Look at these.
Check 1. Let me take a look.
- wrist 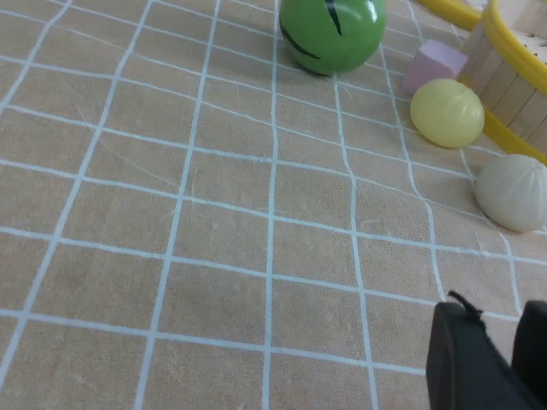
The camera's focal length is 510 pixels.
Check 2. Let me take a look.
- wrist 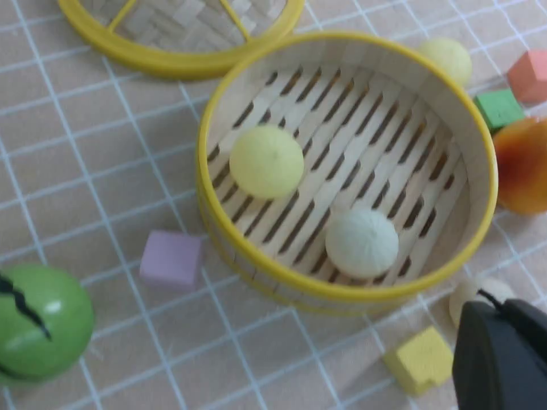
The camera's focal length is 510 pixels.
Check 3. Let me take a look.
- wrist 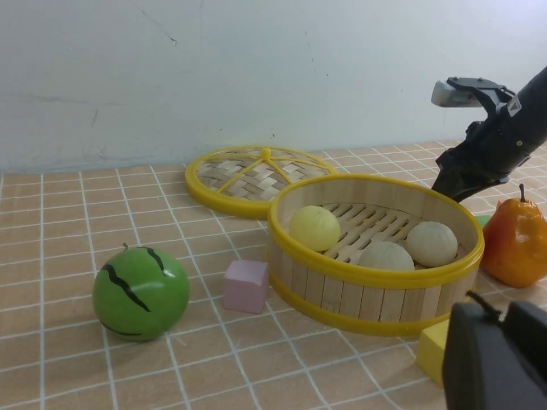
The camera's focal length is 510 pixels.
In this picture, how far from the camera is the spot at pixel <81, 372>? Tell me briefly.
Depth: 405 millimeters.
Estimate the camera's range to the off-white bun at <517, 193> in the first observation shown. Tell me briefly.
Roughly 320 millimeters.
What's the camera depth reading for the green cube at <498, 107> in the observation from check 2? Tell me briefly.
439 millimeters from the camera.
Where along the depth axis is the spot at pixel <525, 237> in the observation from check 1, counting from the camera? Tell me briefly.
Depth: 331 millimeters.
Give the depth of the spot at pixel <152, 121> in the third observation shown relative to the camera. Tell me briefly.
764 millimeters, roughly.
